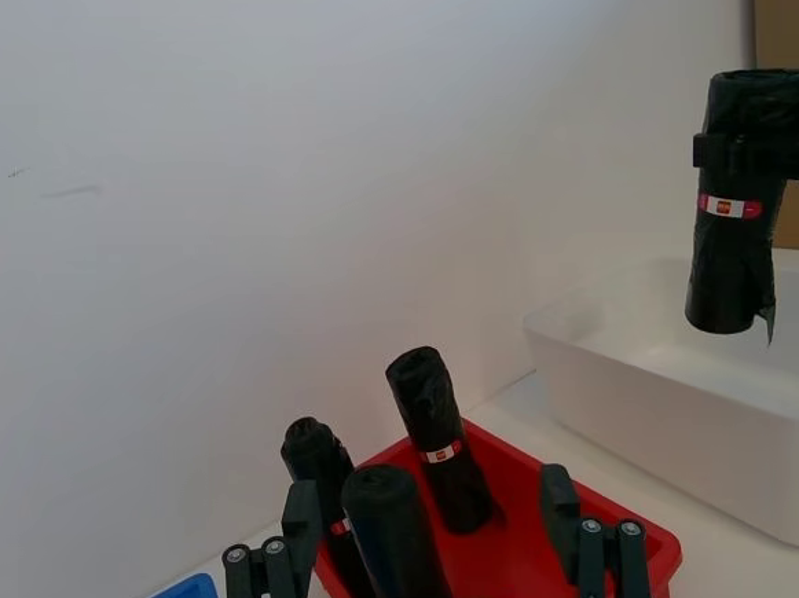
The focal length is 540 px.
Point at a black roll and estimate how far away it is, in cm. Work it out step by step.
Pixel: (418, 375)
Opposite edges: (417, 450), (463, 432)
Size in the image = sqrt((463 - 417)**2 + (450 - 432)**2) = 49 px
True size ~ 3.9 cm
Distance from the camera = focal length * true size / size in the image = 540 * 3.9 / 49 = 43.0 cm
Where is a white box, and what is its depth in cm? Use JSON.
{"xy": [732, 417], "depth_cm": 34.3}
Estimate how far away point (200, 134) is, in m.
0.448
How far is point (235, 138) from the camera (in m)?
0.462
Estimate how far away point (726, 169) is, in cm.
29.6
